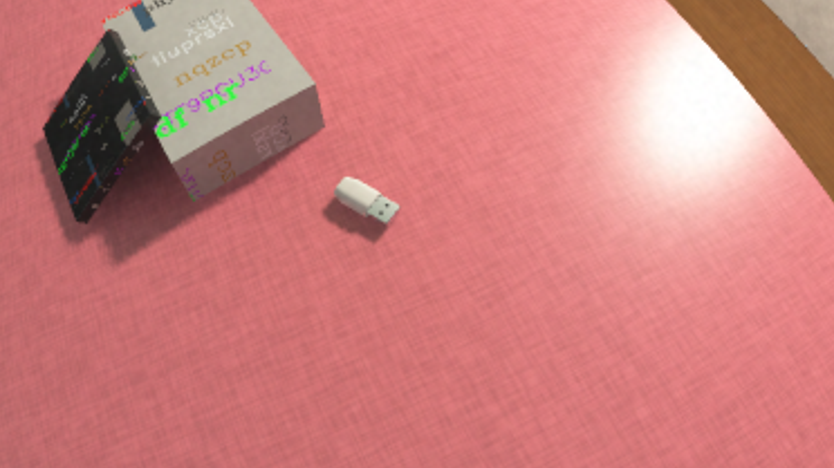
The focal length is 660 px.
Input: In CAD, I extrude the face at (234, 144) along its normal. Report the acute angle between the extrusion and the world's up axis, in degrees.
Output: roughly 90 degrees
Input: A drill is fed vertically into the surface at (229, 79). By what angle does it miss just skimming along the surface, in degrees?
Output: roughly 90 degrees
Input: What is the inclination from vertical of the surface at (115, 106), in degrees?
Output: roughly 58 degrees
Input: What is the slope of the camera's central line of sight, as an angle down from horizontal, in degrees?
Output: roughly 61 degrees
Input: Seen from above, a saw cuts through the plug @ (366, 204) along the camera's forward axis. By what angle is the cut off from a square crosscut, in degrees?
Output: roughly 34 degrees
